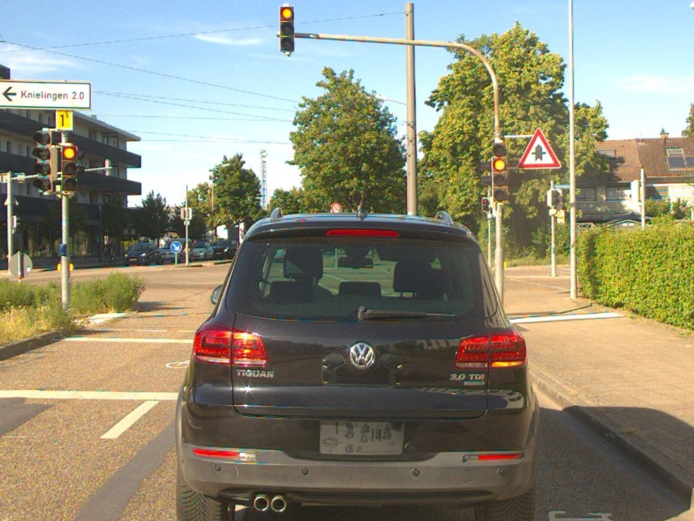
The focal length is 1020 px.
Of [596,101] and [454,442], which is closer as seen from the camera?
[454,442]

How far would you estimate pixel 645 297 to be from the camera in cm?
1836

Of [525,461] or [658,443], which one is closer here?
[525,461]

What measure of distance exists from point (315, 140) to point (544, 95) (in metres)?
23.0

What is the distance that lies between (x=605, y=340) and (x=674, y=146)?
64228mm

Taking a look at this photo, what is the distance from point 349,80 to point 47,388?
195ft

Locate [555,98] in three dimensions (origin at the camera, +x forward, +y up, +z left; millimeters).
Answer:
(50502, 7692, -10406)

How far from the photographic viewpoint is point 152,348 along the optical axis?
47.4 ft

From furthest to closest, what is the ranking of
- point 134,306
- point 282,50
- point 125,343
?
point 134,306 > point 282,50 > point 125,343

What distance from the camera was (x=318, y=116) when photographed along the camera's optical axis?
2706 inches

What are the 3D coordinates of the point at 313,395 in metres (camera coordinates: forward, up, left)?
(4.58, -0.57, 0.15)

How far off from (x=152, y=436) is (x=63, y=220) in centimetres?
6980

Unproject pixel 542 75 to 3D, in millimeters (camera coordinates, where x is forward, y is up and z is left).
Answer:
(49233, 8578, -9541)

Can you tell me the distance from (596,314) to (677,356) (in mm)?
7047

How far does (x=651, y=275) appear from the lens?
697 inches

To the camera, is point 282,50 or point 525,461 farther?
point 282,50

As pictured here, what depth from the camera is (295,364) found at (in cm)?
470

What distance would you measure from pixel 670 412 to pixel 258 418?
509 centimetres

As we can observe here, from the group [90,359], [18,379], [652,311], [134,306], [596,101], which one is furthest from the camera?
[596,101]

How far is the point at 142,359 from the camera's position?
13309 millimetres

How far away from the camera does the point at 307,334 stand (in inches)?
183

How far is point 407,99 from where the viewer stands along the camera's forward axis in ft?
169

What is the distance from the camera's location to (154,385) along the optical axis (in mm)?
10987
